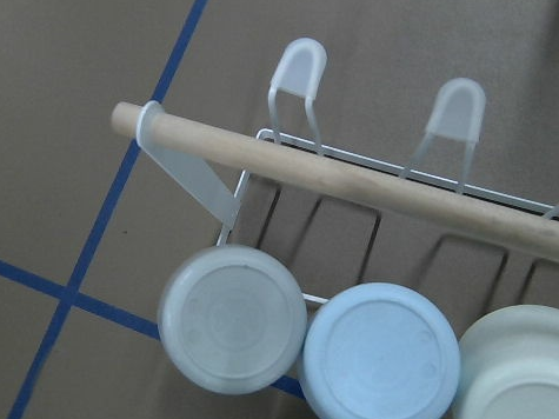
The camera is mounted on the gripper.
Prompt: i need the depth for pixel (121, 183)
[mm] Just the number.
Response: 406

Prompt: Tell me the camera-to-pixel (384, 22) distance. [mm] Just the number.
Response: 408

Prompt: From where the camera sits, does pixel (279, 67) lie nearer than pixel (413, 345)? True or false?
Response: False.

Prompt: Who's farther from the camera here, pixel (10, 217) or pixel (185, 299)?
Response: pixel (10, 217)

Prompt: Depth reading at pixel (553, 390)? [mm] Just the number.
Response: 187

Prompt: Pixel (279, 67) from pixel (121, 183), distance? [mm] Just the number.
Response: 210

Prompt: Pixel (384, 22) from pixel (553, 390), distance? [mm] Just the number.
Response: 300

